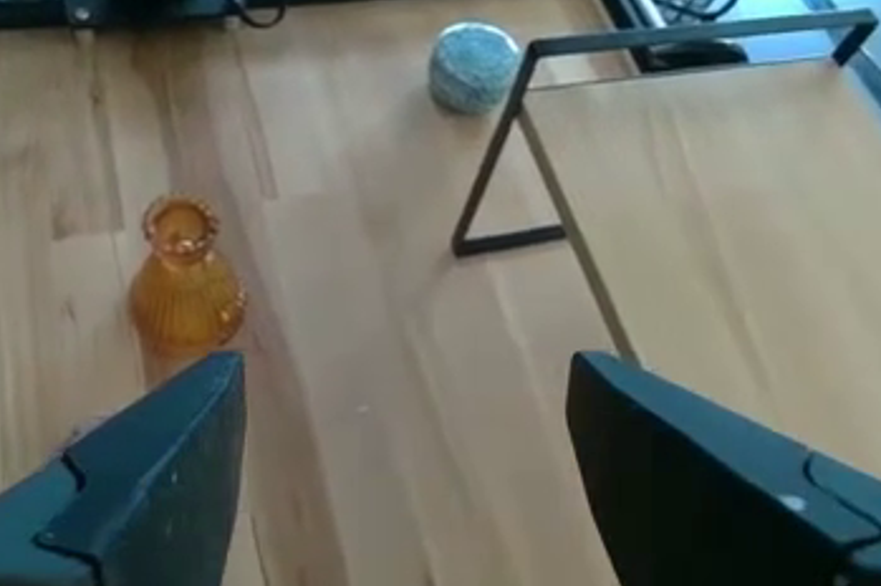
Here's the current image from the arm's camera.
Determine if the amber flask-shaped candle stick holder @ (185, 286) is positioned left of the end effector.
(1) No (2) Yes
(2)
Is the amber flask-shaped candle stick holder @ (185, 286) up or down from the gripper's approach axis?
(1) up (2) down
(2)
